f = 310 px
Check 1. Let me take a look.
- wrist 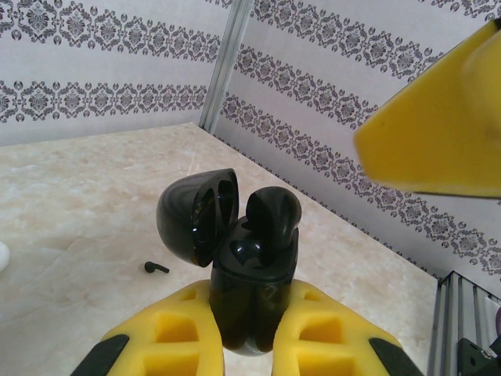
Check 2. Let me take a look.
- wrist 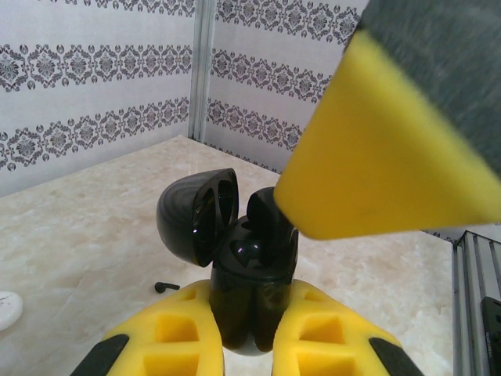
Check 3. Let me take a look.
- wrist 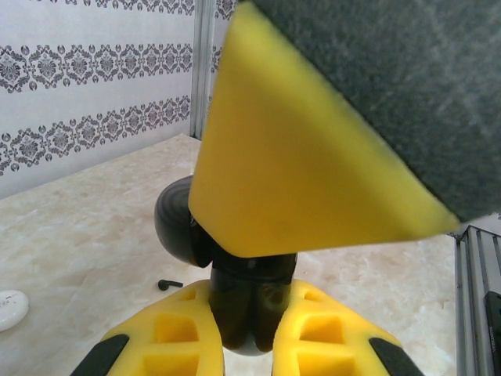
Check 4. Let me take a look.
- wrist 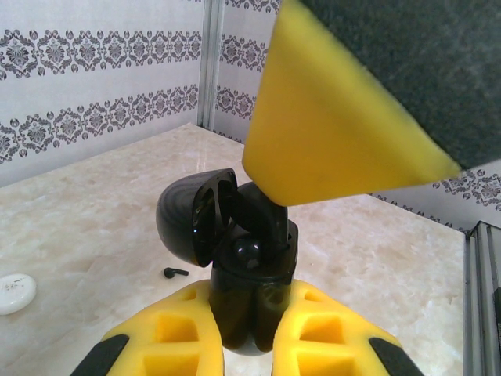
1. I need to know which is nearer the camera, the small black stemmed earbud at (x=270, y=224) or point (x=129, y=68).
The small black stemmed earbud at (x=270, y=224).
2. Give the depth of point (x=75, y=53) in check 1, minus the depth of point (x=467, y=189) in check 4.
-3.6 in.
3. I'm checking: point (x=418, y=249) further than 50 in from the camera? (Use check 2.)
No.
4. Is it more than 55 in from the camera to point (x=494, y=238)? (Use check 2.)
No.
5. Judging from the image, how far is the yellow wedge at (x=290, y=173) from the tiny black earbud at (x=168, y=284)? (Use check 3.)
15.9 in.
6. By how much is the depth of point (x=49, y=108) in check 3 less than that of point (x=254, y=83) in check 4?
9.8 in.
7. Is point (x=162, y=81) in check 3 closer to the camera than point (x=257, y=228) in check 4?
No.
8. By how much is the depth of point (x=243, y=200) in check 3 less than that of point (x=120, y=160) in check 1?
21.3 in.
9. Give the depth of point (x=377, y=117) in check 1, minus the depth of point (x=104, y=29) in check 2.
-19.7 in.
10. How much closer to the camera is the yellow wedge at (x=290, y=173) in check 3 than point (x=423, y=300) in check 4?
15.4 in.
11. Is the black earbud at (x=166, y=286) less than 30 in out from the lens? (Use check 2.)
Yes.
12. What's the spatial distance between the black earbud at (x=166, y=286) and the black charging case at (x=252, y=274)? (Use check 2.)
14.3 in.
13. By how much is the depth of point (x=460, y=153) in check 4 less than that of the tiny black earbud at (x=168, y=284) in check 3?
14.5 in.
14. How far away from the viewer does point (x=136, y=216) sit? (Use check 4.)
19.8 in.
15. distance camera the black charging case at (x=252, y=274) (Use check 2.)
3.1 in.
